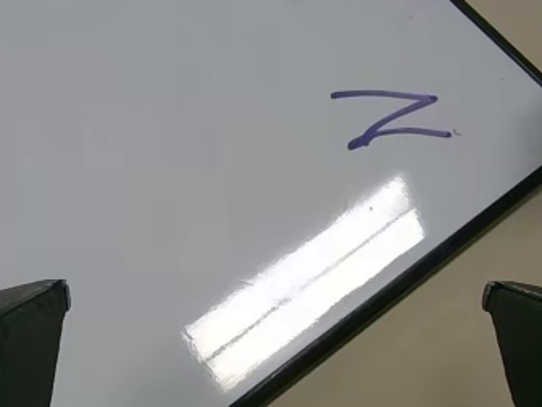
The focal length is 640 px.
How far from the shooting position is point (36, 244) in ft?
0.565

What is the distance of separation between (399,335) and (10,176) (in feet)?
0.397

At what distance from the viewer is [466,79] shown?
9.11 inches

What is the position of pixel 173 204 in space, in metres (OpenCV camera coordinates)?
(-0.029, 0.000, 0.186)

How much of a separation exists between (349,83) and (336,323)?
87 millimetres

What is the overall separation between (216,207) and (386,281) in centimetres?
5.4

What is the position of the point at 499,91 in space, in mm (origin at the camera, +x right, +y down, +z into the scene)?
(80, -39, 232)

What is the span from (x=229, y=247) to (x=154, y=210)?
0.081 ft

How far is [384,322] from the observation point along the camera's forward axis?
0.603 ft

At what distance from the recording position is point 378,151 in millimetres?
210

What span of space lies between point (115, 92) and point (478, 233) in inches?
4.82

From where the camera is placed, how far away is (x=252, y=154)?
0.201 metres

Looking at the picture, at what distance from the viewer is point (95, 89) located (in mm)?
202

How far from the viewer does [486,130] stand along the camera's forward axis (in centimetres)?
22.2

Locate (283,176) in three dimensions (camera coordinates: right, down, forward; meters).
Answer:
(0.003, -0.008, 0.199)

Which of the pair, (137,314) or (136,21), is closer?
(137,314)

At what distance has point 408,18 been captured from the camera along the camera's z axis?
24.1 cm

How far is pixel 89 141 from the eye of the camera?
0.631 feet

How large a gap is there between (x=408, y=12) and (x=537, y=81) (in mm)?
53
